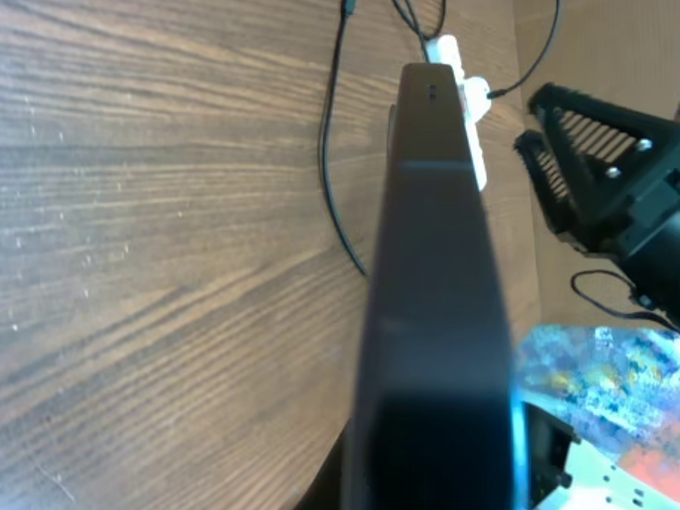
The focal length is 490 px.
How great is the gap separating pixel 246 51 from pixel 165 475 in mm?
302

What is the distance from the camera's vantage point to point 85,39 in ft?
0.94

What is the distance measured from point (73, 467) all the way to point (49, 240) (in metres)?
0.12

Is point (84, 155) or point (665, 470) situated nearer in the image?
point (84, 155)

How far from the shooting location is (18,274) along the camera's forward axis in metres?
0.26

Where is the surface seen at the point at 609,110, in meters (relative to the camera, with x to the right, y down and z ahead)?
(0.145, -0.078, 0.247)

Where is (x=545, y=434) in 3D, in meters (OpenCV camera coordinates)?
(0.187, 0.164, 0.421)

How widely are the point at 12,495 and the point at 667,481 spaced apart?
1.09 metres

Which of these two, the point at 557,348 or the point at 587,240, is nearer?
the point at 587,240

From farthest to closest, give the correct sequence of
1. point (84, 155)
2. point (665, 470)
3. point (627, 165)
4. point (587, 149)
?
point (665, 470) → point (84, 155) → point (587, 149) → point (627, 165)

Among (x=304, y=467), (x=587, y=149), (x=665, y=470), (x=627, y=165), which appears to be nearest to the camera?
(x=627, y=165)

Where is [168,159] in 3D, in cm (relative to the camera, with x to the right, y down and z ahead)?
(-10.9, -6.1, 32.3)

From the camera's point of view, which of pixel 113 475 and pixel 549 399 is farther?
pixel 549 399

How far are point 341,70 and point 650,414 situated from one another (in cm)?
88.8

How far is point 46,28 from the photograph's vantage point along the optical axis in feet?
0.89

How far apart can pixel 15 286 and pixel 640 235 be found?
325 millimetres

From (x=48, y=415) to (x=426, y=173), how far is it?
0.870ft

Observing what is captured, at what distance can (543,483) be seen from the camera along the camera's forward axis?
0.39 m

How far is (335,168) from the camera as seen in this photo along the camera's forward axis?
1.487ft

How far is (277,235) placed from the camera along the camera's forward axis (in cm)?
39.3

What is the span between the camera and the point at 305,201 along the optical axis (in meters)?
0.42

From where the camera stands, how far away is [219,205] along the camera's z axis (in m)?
0.35

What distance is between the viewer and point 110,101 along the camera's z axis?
0.29m
